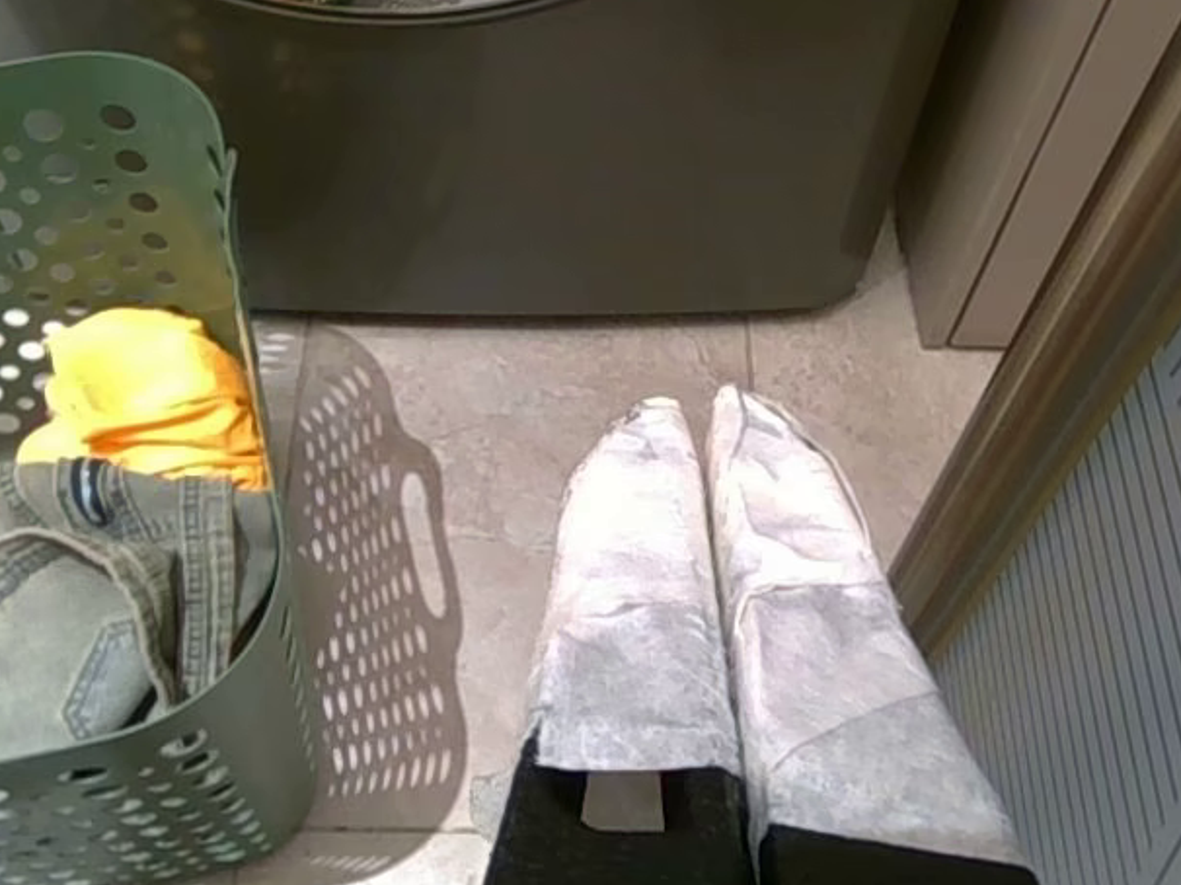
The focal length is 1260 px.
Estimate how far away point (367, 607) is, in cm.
83.3
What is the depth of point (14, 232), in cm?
72.8
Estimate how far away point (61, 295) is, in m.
0.768
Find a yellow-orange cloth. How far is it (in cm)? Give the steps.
Position in the image: (145, 390)
Endpoints: (50, 381), (249, 405)
Span in pixels = √((249 − 50)² + (405 − 381)²) = 200 px
Physical span ≈ 12.2 cm
Depth = focal length × physical span / span in pixels = 1260 × 12.2 / 200 = 76.9 cm
